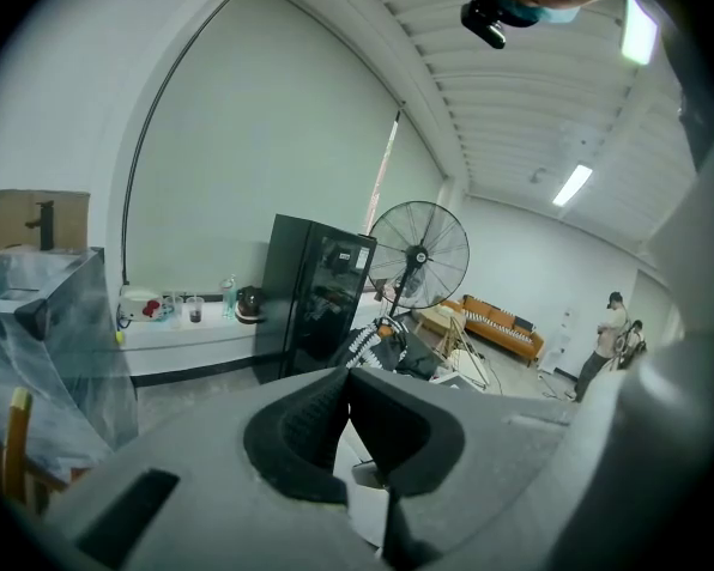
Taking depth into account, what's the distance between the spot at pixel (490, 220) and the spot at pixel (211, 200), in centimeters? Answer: 447.3 cm
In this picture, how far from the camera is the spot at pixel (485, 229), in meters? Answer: 3.288 m
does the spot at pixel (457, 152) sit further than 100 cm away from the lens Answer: yep
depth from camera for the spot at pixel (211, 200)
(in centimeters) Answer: 74.6 cm
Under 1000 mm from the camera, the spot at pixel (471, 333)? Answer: nope
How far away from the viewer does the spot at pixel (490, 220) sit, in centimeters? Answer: 322.6 cm
